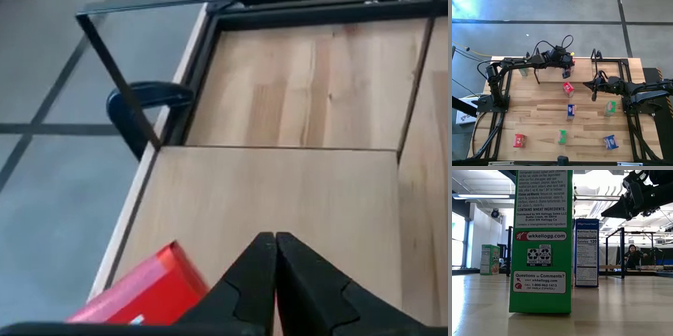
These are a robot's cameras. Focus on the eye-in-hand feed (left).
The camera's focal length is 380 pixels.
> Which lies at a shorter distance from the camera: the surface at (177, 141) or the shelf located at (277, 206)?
Looks like the shelf located at (277, 206).
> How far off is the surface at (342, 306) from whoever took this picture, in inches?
I'd say 2.4 in.
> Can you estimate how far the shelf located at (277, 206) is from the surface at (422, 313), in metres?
The distance is about 0.126 m.
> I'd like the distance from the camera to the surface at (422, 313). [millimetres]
Roughly 248 mm.
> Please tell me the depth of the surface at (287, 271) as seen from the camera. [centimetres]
Around 8.2 cm.
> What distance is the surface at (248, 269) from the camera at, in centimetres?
7.8 cm, roughly.
